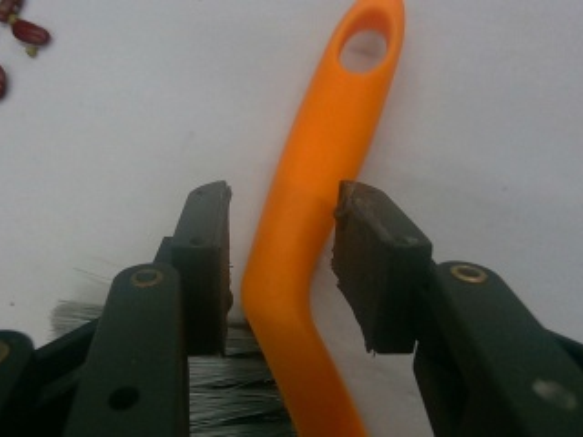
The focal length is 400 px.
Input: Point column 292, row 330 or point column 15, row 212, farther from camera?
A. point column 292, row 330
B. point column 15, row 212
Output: B. point column 15, row 212
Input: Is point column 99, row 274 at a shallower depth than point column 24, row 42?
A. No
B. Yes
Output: B. Yes
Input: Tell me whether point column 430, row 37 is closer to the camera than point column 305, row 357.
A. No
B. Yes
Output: A. No
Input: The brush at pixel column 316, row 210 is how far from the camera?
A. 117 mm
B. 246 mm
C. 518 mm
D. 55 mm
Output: A. 117 mm
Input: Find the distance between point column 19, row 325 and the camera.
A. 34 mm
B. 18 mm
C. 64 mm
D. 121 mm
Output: D. 121 mm
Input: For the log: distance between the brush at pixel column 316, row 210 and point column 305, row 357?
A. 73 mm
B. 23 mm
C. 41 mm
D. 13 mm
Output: C. 41 mm
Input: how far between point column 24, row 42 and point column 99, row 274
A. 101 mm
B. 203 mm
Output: A. 101 mm
